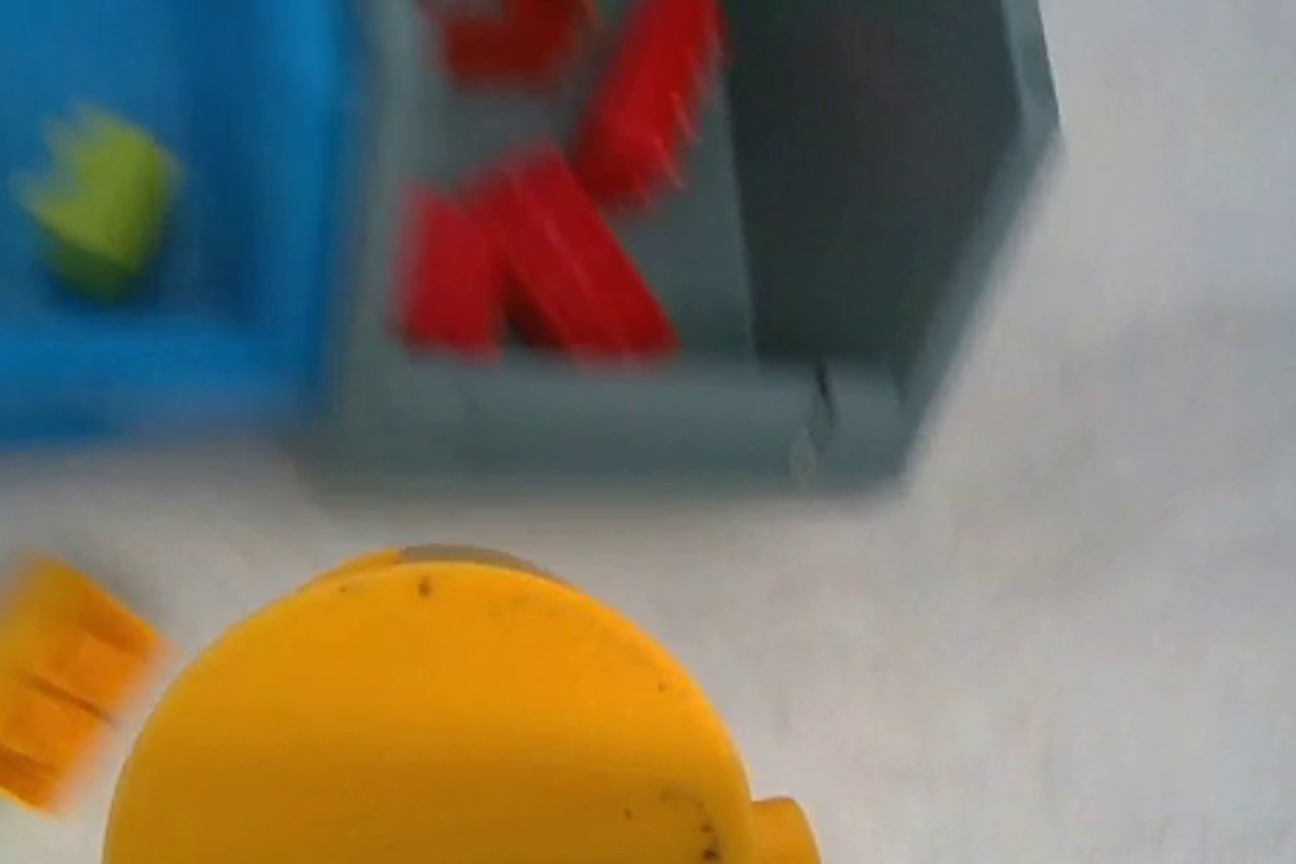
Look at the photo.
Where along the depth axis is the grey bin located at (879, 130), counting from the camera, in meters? About 0.286 meters.
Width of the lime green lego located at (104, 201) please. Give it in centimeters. About 2.8 centimeters.
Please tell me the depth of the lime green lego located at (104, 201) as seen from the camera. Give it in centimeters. About 25.9 centimeters.
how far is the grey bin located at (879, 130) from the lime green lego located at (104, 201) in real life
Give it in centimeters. About 19.3 centimeters.
